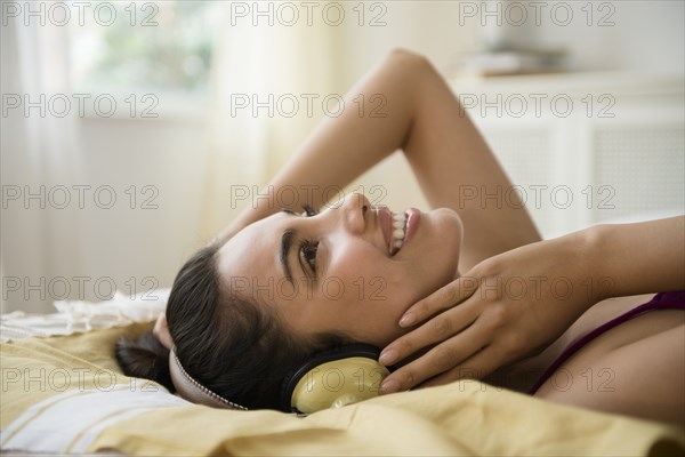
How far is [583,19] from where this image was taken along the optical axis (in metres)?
3.80

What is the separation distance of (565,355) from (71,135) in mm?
2161

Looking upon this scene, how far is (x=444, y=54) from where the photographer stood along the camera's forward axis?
4.21m

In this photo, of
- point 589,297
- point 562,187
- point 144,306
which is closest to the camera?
point 589,297

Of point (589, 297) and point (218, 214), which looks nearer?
point (589, 297)

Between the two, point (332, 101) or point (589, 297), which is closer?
point (589, 297)

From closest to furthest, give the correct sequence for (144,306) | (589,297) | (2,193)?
(589,297), (144,306), (2,193)

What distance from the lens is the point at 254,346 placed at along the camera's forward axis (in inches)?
43.5

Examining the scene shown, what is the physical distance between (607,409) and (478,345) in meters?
0.21

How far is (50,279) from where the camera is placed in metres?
2.59

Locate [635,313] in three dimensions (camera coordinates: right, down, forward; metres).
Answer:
(0.42, 0.12, 1.05)

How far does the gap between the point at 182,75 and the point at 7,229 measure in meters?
1.61

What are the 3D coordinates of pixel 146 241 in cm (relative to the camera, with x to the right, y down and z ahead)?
(-88, 6, 334)

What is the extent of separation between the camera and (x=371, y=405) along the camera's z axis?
2.66 ft

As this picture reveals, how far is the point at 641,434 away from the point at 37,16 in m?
2.50

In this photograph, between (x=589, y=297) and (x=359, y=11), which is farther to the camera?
(x=359, y=11)

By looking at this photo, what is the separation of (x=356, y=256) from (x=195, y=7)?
3.06 metres

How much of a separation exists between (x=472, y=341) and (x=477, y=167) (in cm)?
73

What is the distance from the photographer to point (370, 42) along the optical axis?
433 cm

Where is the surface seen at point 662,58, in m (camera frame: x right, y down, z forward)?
(1.57, -0.83, 3.63)

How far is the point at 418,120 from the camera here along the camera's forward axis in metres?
1.74

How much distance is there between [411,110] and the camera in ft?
5.70

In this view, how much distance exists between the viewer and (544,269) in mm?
1060
